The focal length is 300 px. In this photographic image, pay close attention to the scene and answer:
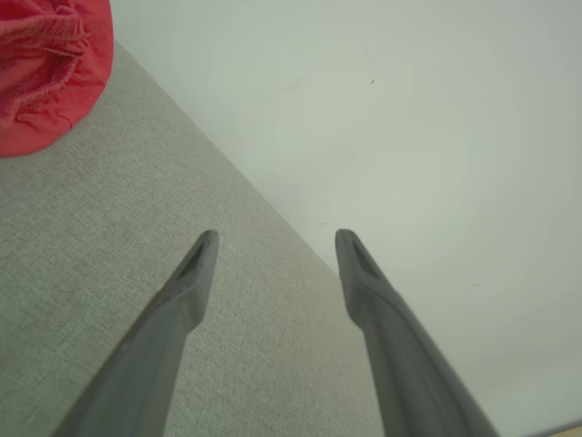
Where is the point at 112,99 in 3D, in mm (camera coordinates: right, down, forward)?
(-179, -120, 289)

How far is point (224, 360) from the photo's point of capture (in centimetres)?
21.7

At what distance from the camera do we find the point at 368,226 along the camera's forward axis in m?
0.686

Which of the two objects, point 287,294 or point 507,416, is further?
point 507,416

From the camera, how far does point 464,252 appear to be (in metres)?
0.716

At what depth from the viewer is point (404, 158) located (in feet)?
2.021

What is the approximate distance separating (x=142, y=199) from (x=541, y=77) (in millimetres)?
695

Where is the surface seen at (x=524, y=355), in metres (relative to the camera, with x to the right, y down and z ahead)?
(0.702, 0.410, 0.877)

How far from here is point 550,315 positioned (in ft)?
2.638

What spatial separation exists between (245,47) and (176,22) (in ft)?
0.414

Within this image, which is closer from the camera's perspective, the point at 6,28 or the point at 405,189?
the point at 6,28

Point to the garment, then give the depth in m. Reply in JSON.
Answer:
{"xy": [0, 79], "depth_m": 0.151}

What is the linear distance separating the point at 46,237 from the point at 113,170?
85mm

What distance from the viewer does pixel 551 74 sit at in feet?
1.790

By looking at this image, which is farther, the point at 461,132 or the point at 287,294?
the point at 461,132

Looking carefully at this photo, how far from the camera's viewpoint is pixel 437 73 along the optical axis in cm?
54.7

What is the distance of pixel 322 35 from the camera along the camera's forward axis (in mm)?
520

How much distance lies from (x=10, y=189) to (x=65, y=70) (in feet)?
0.302
